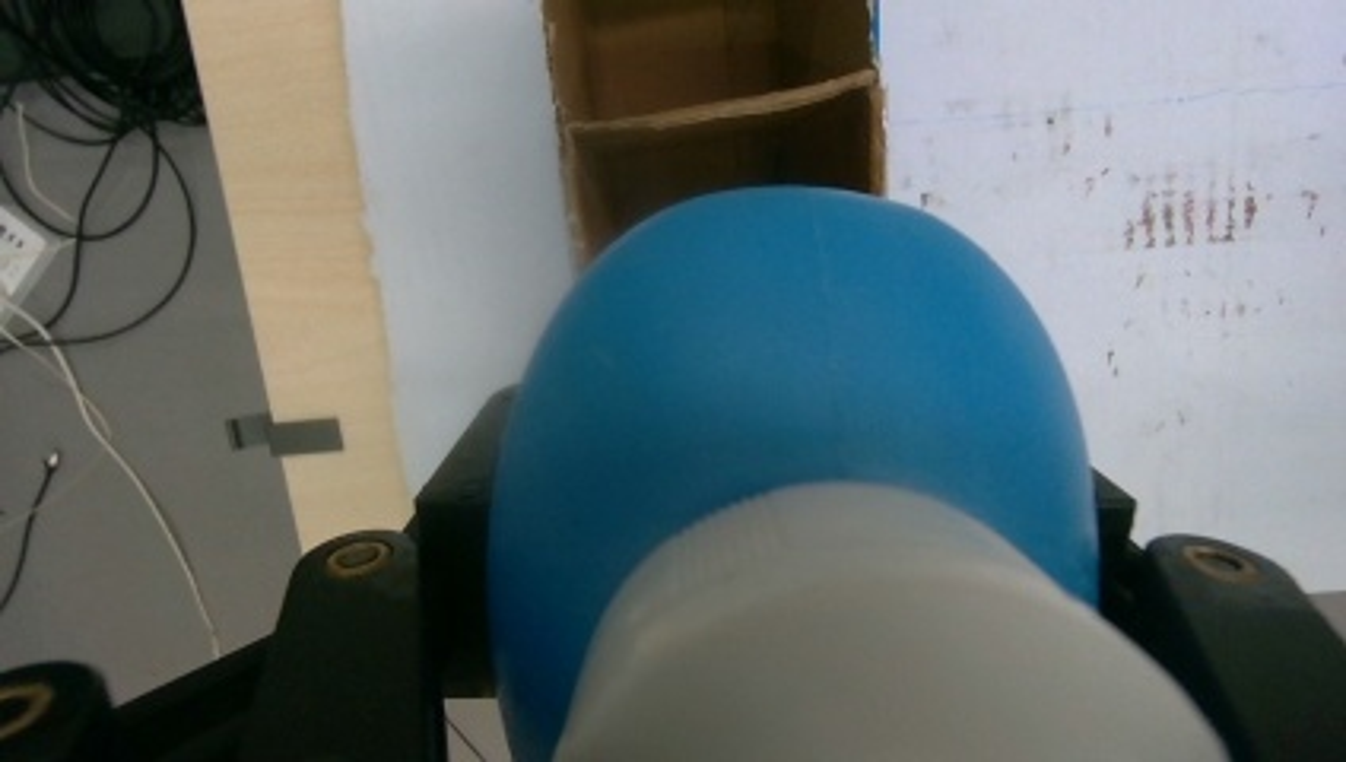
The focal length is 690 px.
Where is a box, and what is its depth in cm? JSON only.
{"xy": [661, 128], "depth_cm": 21.8}
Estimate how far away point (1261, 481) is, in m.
0.419
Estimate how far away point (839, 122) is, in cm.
23.8
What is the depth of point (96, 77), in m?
1.049
